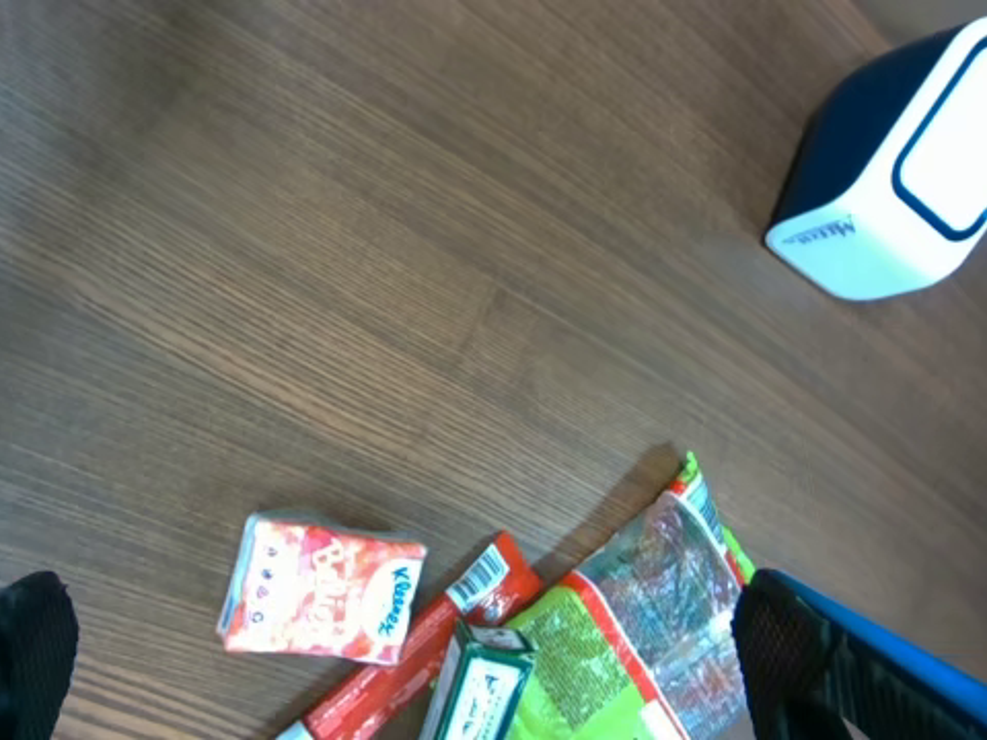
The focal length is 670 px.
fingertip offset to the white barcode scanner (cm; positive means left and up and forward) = -25.8, +3.8, +27.3
